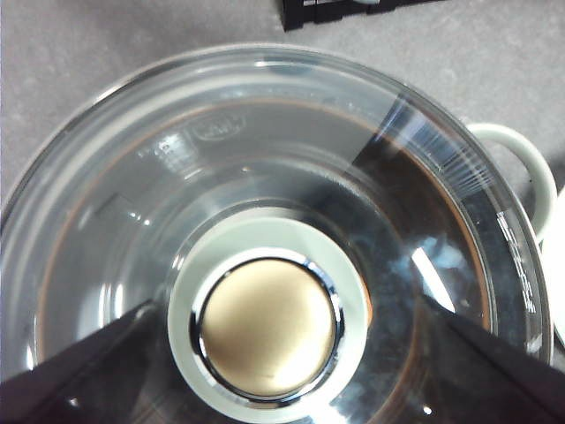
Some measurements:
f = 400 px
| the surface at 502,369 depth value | 8.5 cm. |
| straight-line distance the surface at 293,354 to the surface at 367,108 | 12.7 cm. |
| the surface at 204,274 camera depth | 13.4 cm. |
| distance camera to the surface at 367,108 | 19.5 cm. |
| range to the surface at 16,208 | 17.3 cm. |
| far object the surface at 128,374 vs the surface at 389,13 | The surface at 389,13. |
